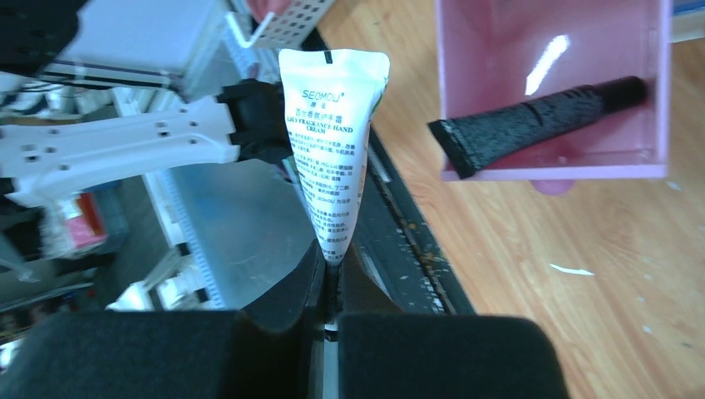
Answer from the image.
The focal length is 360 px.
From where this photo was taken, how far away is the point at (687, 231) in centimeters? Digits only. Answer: 28
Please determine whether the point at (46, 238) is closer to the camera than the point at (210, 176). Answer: No.
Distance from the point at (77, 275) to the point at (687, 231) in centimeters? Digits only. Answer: 463
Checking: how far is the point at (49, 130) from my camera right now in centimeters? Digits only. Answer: 31
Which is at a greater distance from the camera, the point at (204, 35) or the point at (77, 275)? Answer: point at (77, 275)
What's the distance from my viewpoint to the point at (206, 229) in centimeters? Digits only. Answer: 74
